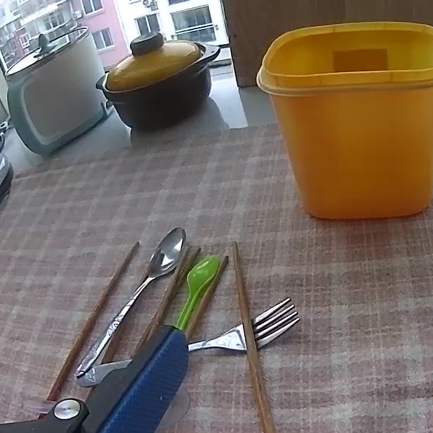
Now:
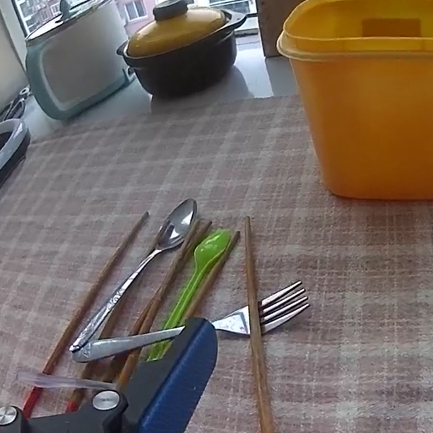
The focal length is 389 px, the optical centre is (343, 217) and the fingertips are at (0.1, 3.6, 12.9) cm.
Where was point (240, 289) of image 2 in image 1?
[233, 309]
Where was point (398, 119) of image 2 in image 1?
[370, 145]
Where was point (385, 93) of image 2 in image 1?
[358, 121]
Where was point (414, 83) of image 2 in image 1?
[384, 111]
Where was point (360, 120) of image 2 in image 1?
[336, 148]
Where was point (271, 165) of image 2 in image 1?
[253, 192]
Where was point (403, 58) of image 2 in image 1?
[373, 90]
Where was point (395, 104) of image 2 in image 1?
[367, 131]
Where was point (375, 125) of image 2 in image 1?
[349, 152]
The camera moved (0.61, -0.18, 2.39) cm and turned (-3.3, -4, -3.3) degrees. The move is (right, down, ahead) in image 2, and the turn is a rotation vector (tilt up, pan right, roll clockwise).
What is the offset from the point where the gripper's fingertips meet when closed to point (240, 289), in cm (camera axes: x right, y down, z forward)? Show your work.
Match in image 1: (233, 309)
Lens distortion: too large to triangulate
Depth by eye ≈ 27.1 cm
Right of the camera ≈ -7.4 cm
Down from the camera ≈ 5.2 cm
Offset = (right, down, depth) − fingertips = (-7.4, 5.2, 27.1) − (0.1, 3.6, 12.9) = (-7.5, 1.6, 14.2) cm
Between the fingers? no
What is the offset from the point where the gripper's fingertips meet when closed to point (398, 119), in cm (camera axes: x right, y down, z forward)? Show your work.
Match in image 1: (370, 145)
Lens distortion: small
With the camera's turn undone = (370, 145) rotated by (3.3, 4, 3.3) degrees = (403, 123)
Disparity in x = 403 − 398 = 5 px, too small to triangulate
Depth by eye ≈ 24.7 cm
Right of the camera ≈ 3.6 cm
Down from the camera ≈ -6.4 cm
Offset = (right, down, depth) − fingertips = (3.6, -6.4, 24.7) − (0.1, 3.6, 12.9) = (3.5, -10.0, 11.8) cm
Between the fingers? no
